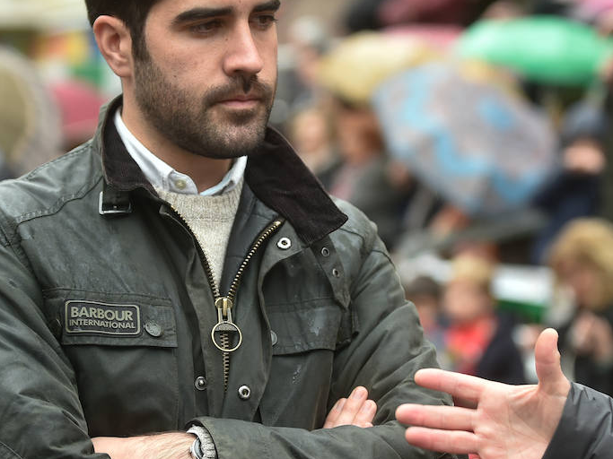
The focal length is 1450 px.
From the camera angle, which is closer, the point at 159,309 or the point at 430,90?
the point at 159,309

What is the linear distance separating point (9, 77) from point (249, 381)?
513 cm

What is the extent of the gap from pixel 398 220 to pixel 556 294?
228cm

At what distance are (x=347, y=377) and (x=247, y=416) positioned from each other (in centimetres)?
31

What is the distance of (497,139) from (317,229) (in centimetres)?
639

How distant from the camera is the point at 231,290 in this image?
3019 millimetres

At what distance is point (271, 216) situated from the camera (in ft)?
10.3

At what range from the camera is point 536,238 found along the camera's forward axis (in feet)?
31.5

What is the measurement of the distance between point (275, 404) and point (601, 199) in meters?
5.45

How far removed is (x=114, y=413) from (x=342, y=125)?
22.3 feet

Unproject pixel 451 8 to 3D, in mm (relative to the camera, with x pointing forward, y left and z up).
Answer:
(12703, -1267, 1929)

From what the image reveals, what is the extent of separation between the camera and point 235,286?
3.02 m

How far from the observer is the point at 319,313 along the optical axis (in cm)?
309

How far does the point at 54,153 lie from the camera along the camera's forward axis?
26.2 ft

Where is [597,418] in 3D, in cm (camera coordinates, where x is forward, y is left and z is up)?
(289, -58, -38)

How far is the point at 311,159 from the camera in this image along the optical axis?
1050 cm

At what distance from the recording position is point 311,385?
10.0ft

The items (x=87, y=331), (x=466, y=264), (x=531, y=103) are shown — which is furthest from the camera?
(x=531, y=103)

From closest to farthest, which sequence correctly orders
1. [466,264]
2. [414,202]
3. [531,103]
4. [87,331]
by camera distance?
[87,331] < [466,264] < [414,202] < [531,103]

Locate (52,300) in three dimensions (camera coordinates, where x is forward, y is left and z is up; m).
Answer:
(2.88, 0.51, -0.14)

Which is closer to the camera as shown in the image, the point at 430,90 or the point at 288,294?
the point at 288,294

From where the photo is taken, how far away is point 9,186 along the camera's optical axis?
119 inches

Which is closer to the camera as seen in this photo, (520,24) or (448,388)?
(448,388)
